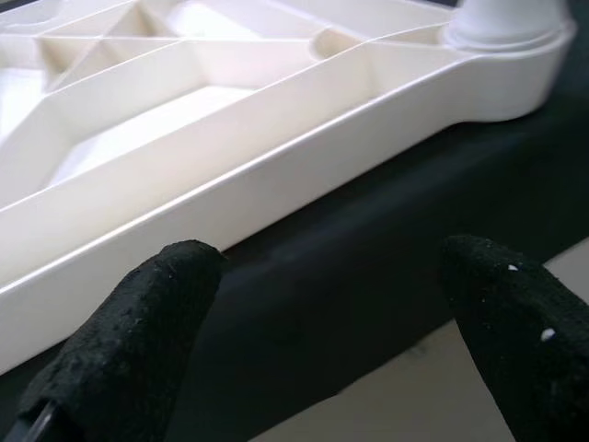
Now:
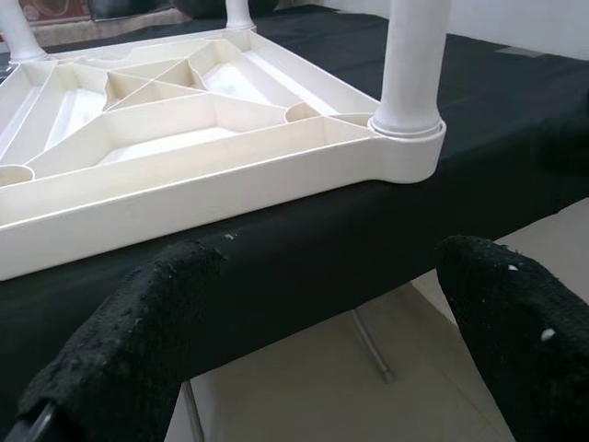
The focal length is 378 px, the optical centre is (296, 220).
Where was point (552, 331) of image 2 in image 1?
on the gripper
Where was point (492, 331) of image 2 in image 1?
on the gripper
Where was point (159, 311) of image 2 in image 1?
on the gripper
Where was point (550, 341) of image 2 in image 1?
on the gripper
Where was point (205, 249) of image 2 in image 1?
on the gripper
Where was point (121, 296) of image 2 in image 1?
on the gripper
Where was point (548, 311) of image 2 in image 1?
on the gripper
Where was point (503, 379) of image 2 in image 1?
on the gripper
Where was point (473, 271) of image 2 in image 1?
on the gripper
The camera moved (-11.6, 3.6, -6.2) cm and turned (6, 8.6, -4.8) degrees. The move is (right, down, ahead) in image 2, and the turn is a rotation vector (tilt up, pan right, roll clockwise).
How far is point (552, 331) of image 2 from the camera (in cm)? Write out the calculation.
Same point in image 1: it moves with the camera, so can't triangulate
Estimated depth ~ 6.1 cm
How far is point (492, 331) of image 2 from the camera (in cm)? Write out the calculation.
Same point in image 1: it moves with the camera, so can't triangulate
Estimated depth ~ 7.6 cm
